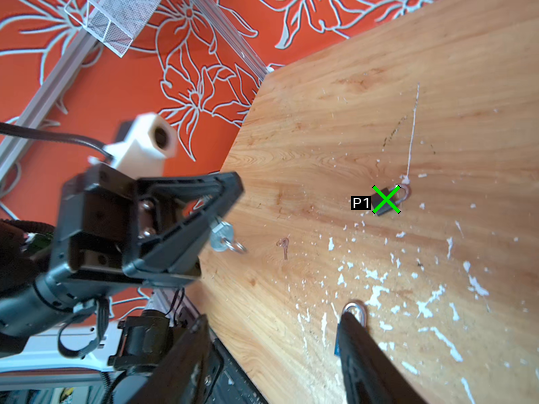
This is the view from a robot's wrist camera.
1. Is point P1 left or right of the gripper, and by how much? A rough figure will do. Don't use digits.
Right one hundred sixty millimetres
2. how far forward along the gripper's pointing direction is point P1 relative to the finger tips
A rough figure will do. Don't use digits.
Two hundred nineteen millimetres
